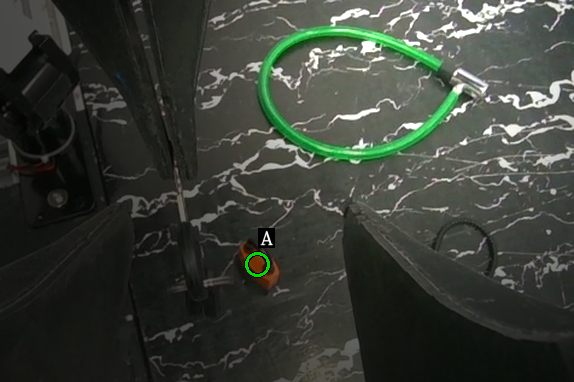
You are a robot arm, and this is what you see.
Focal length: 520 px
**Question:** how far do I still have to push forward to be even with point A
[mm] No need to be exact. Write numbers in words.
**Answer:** one hundred thirty-three millimetres

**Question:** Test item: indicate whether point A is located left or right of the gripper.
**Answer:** right

